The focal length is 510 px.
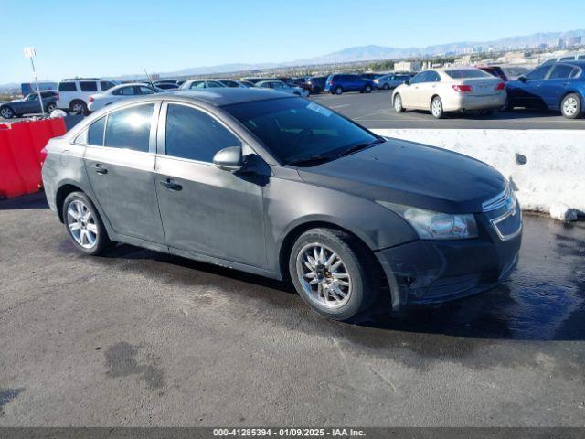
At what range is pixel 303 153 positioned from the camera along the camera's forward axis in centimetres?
411

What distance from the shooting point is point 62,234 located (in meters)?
6.34

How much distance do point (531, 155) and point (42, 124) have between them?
7571 millimetres

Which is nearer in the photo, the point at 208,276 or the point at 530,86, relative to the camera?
the point at 208,276

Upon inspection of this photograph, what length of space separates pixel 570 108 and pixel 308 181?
12857mm

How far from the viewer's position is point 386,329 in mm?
3662

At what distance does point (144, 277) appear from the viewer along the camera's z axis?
4.84 metres

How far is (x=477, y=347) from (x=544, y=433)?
33.2 inches

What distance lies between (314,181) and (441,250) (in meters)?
1.01

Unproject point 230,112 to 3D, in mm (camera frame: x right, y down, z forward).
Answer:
(-517, -892, 4234)

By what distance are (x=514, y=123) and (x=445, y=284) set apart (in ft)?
39.1

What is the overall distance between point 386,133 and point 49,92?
2910cm

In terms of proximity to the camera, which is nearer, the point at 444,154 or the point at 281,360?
the point at 281,360

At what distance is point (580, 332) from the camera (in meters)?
3.48

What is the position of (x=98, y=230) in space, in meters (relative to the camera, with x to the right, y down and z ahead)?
(-2.02, 0.12, 5.25)

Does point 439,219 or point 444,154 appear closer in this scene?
point 439,219

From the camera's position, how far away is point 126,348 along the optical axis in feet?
11.8

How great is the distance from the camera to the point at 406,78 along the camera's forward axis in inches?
1647

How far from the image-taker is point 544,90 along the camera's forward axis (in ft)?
48.0

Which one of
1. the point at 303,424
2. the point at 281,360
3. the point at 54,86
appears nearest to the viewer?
the point at 303,424

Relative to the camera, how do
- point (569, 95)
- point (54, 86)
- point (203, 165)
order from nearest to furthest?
point (203, 165) → point (569, 95) → point (54, 86)

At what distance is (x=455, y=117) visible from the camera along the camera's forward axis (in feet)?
52.0

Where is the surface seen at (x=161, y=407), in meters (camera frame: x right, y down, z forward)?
(-0.77, 1.10, 2.95)
